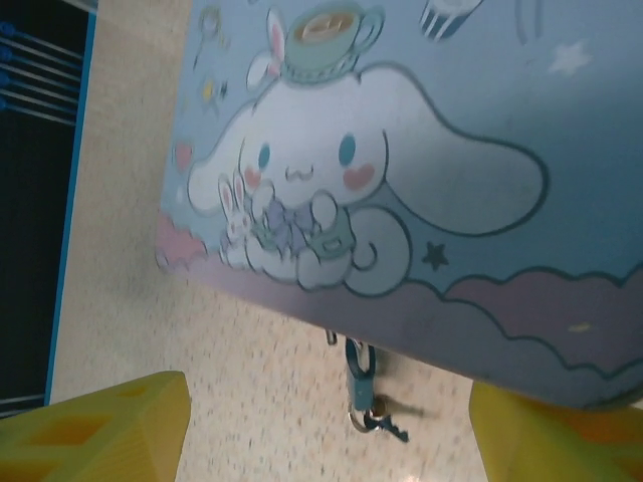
is it lined up with the small blue padlock at (363, 396) within 2 centimeters or not
=> No
How far forward until the jaws are level with the small blue padlock at (363, 396)?
=> About 5.0 centimeters
